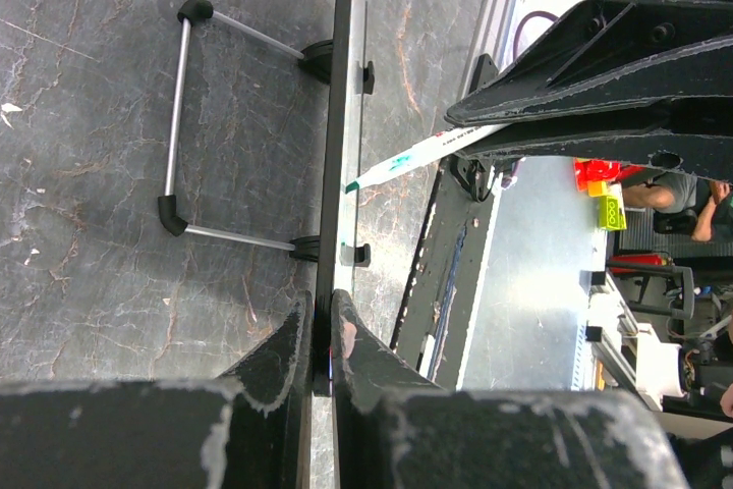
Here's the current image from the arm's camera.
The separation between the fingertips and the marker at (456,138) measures 94 mm.
